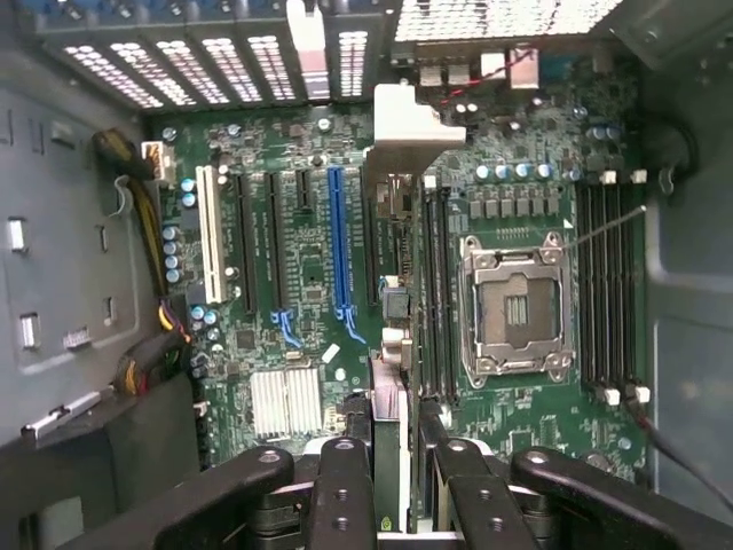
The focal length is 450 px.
The spot at pixel 323,79 lies at roughly 10 in from the camera.
The spot at pixel 564,140 lies at roughly 12 in from the camera.
The spot at pixel 239,416 lies at roughly 12 in from the camera.
The spot at pixel 616,95 lies at roughly 12 in from the camera.
The spot at pixel 335,476 lies at roughly 4 in from the camera.
The spot at pixel 54,22 lies at roughly 7 in from the camera.
The photo places the spot at pixel 26,237 at a depth of 7 in.
The straight-line distance between the spot at pixel 335,476 and the spot at pixel 564,140 is 11 in.
